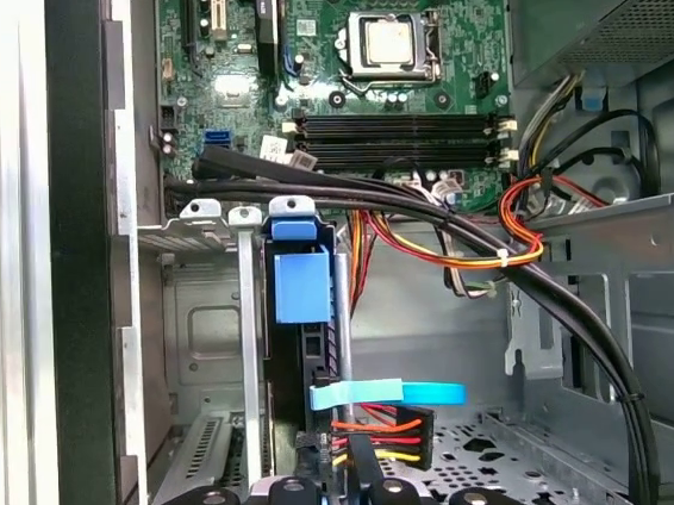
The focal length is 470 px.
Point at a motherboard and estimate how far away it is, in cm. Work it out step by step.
Position in the image: (368, 76)
Edges: (160, 93), (509, 93)
Size in pixels = 509 - 160 = 349 px
Real size ~ 24.4 cm
Depth = focal length * real size / size in pixels = 470 * 24.4 / 349 = 32.9 cm
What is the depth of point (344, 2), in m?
0.327
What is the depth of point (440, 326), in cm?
34.3
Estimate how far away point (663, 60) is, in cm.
30.9
